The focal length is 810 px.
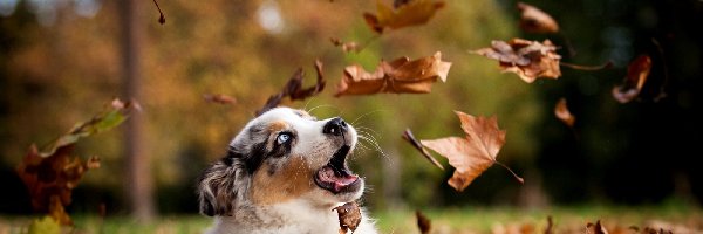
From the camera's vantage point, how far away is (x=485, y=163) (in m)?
3.54

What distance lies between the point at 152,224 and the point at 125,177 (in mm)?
7170

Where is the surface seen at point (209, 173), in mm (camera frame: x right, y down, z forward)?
(-680, 271, 3881)

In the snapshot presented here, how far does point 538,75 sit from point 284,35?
14.5m

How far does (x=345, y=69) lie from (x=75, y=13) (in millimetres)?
16187

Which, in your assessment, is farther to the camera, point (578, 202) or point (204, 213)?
point (578, 202)

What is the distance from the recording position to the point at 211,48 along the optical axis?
16.9 m

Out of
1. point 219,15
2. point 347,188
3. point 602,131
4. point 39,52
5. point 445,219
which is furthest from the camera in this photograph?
point 602,131

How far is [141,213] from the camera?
50.1ft

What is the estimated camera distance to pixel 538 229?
276 inches

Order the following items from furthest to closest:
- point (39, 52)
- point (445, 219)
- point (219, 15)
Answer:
point (39, 52)
point (219, 15)
point (445, 219)

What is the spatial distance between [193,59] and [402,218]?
26.6 ft

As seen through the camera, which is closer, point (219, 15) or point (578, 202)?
point (219, 15)

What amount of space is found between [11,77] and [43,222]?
1925cm

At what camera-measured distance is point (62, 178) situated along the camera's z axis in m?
4.81

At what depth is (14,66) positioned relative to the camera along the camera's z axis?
21.2 m

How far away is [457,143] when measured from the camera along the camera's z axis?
355cm

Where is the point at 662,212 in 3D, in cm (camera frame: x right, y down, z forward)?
(517, 159, 1350)

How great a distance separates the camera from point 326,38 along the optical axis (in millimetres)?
18328

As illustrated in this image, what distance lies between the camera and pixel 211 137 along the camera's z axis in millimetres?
17250

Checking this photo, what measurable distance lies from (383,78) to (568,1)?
79.7 ft

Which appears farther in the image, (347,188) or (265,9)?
(265,9)

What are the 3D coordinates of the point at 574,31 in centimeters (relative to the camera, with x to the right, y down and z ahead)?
(704, -272, 2566)
